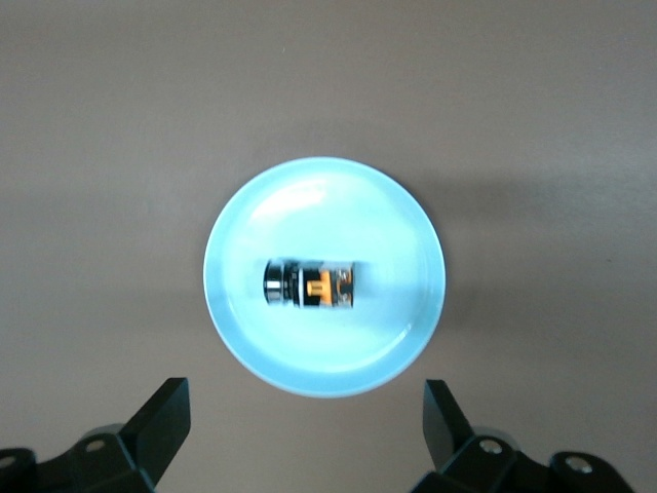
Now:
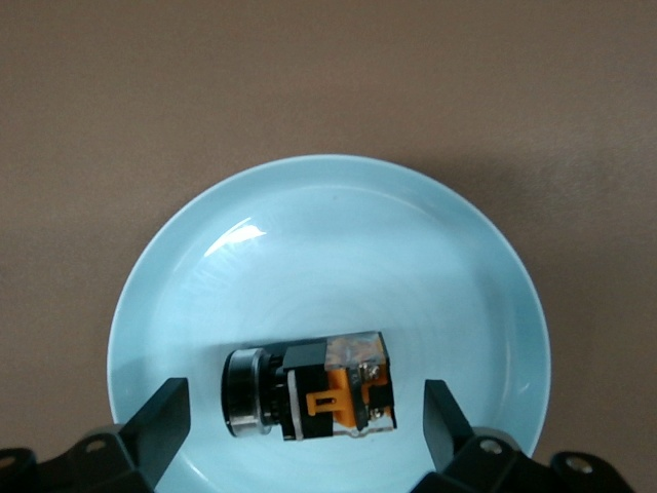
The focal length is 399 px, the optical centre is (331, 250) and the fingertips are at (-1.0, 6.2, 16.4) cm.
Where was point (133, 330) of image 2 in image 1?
[219, 244]
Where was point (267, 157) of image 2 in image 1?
[304, 155]
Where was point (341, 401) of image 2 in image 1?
[325, 288]
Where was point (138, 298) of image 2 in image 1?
[224, 226]
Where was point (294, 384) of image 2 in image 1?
[302, 277]
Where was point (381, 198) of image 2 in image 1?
[367, 189]
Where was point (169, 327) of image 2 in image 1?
[238, 245]
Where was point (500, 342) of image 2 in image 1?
[423, 278]
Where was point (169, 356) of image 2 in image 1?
[236, 262]
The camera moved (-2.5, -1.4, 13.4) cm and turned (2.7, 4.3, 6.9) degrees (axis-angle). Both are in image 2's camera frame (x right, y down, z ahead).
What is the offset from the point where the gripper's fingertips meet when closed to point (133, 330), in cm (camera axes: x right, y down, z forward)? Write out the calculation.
Match in image 1: (219, 244)
Lens distortion: small
Without the rotation = (219, 244) rotated by (-2.7, -4.3, -6.9) degrees = (187, 279)
Parallax in x = 187 - 133 = 54 px
Pixels from centre = 187 - 331 = -144 px
Depth = (focal length * move right - pixels from centre * move ahead) / parallax = (399 * (-2.5) - (-144) * 13.4) / 54 = (-997.5 - (-1929.6)) / 54 = 932.1 / 54 = 17.3 cm
Right of the camera = (x - centre x) * depth / focal length = (133 - 331) * 17.3 / 399 = -8.6 cm
Down from the camera = (y - centre y) * depth / focal length = (330 - 250) * 17.3 / 399 = 3.5 cm
From the fingertips = (right, down, depth) - fingertips = (-8.6, 3.5, 17.3) - (-1.0, 6.2, 16.4) = (-7.6, -2.7, 0.9) cm
Between the fingers? no
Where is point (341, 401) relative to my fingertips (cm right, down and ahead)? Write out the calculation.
Match in image 1: (325, 288)
Lens distortion: small
Without the rotation = (325, 288) rotated by (-2.7, -4.3, -6.9) degrees = (301, 309)
Parallax in y = 309 - 401 = -92 px
Pixels from centre = 309 - 250 = 59 px
Depth = (focal length * move down - pixels from centre * move ahead) / parallax = (399 * (-1.4) - 59 * 13.4) / (-92) = (-558.6 - 790.6) / (-92) = -1349.2 / (-92) = 14.7 cm
Right of the camera = (x - centre x) * depth / focal length = (341 - 331) * 14.7 / 399 = 0.4 cm
Down from the camera = (y - centre y) * depth / focal length = (401 - 250) * 14.7 / 399 = 5.6 cm
From the fingertips = (right, down, depth) - fingertips = (0.4, 5.6, 14.7) - (-1.0, 6.2, 16.4) = (1.4, -0.6, -1.7) cm
Between the fingers? yes
